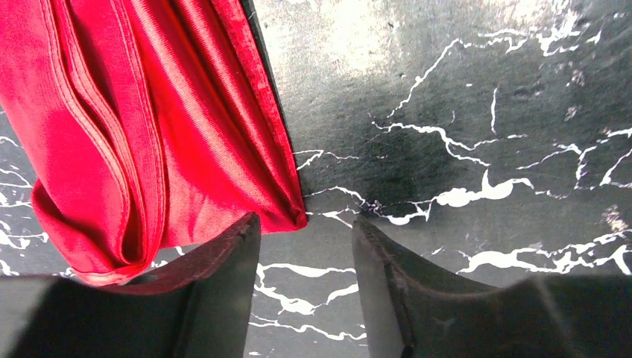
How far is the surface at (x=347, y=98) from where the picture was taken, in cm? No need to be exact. 13 cm
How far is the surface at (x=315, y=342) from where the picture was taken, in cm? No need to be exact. 20 cm
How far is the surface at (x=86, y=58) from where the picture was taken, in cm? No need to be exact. 15 cm
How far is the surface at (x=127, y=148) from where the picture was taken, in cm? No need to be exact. 16 cm
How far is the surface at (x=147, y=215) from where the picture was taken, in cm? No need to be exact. 18 cm
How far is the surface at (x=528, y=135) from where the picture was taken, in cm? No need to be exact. 12 cm
